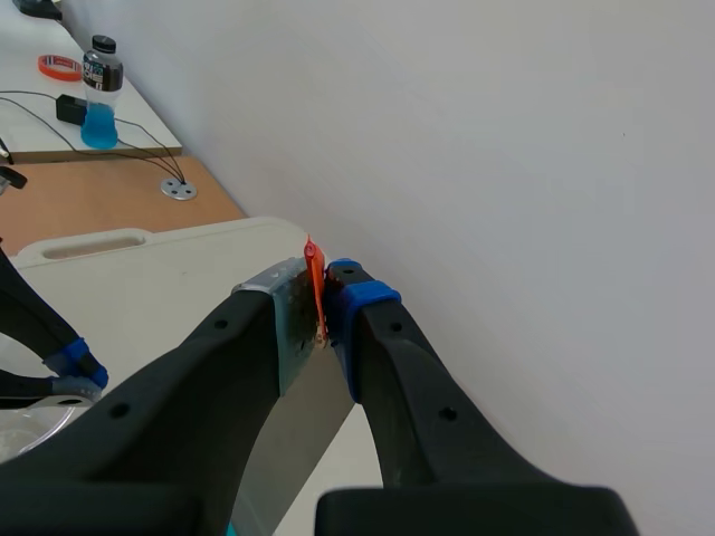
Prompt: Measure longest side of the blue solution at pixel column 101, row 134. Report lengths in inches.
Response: 3.5 inches

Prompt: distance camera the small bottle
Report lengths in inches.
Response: 32.0 inches

